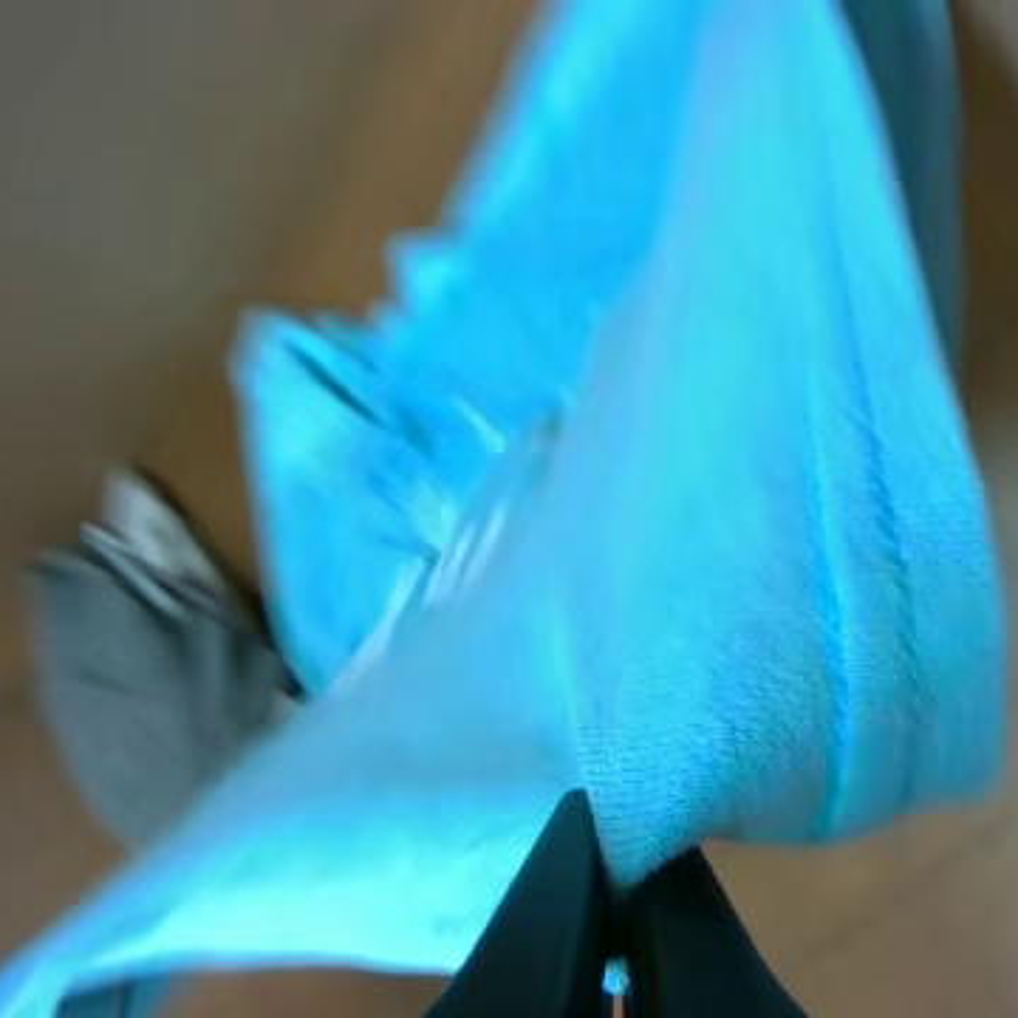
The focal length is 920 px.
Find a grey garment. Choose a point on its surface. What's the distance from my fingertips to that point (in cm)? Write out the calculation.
Where the fingertips would meet: pixel (612, 842), depth ≈ 9.5 cm
Grey garment: pixel (165, 682), depth ≈ 71.8 cm
Ahead = object depth - fingertip depth = 71.8 - 9.5 = 62.3 cm
Right of the fingertips ≈ -35.3 cm
Down from the fingertips ≈ 10.5 cm
Distance = sqrt(ahead^2 + right^2 + down^2) = sqrt(62.3^2 + (-35.3)^2 + 10.5^2) = 72.4 cm
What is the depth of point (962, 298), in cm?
39.7
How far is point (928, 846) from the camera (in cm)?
45.1
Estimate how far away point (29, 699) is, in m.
1.090
